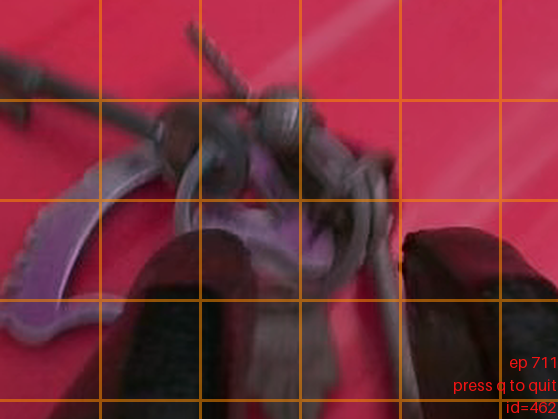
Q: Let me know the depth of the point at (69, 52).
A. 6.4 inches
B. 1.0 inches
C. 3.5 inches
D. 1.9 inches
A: A.
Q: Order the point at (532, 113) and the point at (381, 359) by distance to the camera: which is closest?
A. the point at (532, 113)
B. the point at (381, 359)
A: B.
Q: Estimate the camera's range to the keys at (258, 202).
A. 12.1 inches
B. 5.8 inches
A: B.
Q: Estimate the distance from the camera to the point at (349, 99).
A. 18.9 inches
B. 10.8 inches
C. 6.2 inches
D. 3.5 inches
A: C.
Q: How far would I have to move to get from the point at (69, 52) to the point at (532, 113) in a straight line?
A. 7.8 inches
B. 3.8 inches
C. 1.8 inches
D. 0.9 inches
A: B.
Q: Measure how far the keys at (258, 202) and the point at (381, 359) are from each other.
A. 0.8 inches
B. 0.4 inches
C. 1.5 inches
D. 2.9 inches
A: C.
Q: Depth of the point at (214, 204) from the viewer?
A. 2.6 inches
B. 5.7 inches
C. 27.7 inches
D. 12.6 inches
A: B.
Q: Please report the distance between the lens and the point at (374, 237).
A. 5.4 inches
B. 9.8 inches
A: A.
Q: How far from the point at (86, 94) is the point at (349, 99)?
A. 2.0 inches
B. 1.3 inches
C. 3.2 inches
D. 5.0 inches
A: A.
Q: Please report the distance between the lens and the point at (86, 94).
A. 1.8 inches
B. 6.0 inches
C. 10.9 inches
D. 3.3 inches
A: B.
